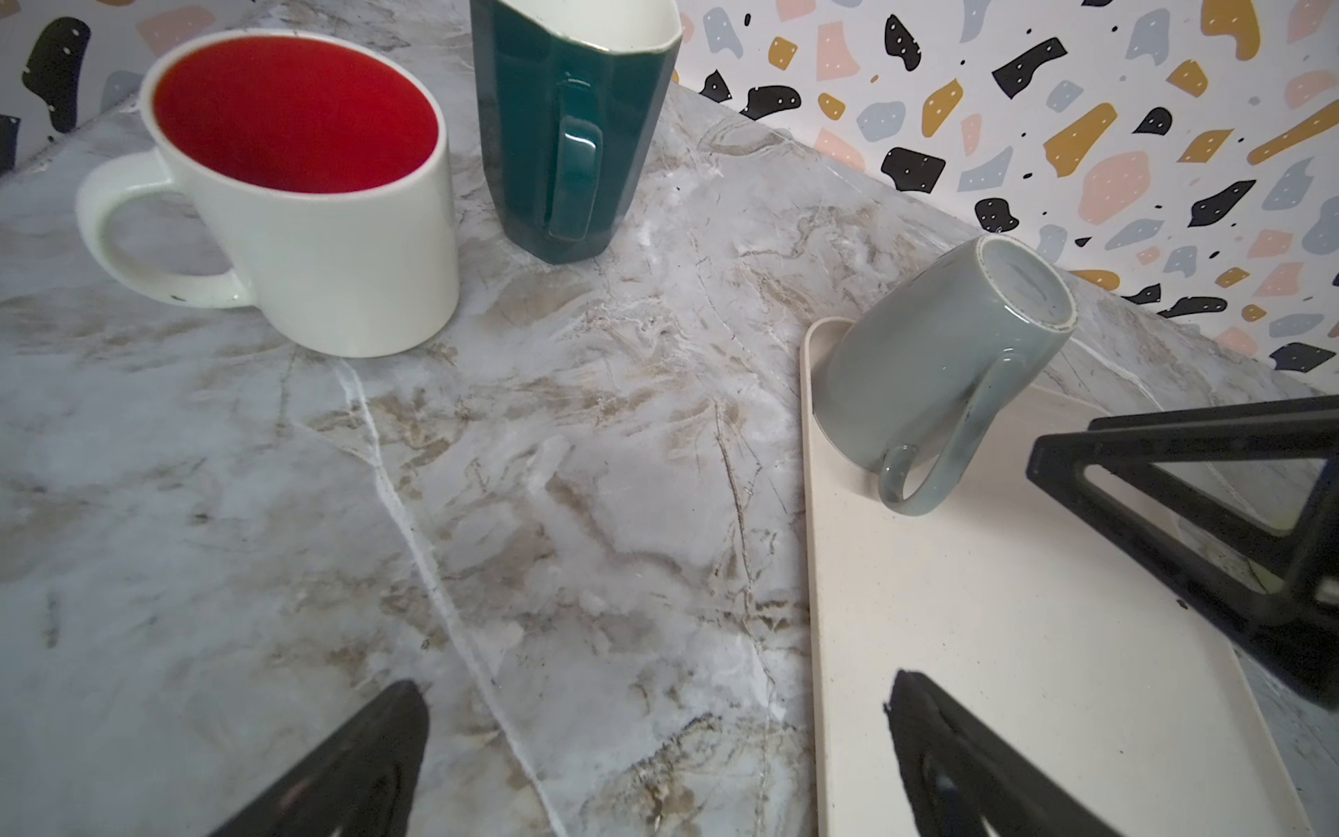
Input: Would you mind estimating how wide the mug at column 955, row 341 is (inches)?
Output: about 2.8 in
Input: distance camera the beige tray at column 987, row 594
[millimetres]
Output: about 247 mm
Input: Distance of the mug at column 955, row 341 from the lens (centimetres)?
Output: about 19.7 cm
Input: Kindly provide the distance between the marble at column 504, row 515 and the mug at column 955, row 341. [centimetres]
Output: about 20.1 cm
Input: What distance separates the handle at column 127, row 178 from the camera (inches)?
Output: about 5.5 in
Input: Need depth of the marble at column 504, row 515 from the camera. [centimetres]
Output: about 19.6 cm
